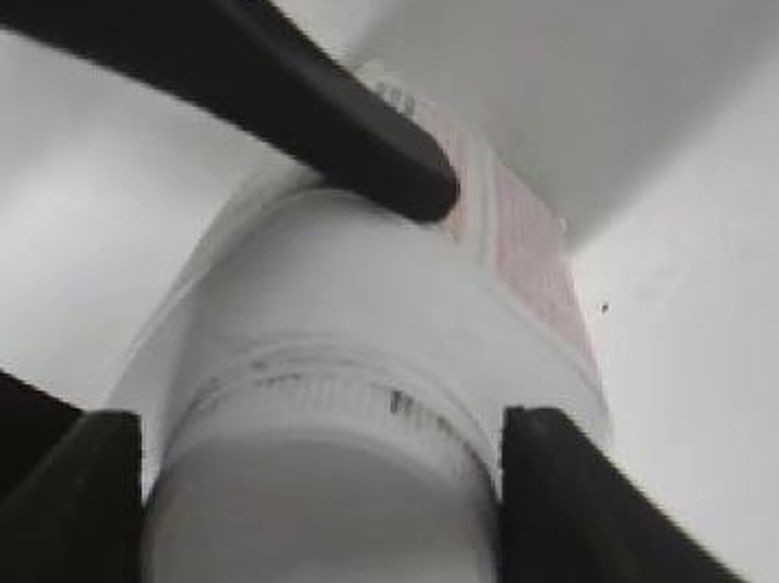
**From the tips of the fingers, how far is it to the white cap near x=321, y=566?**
1.4 centimetres

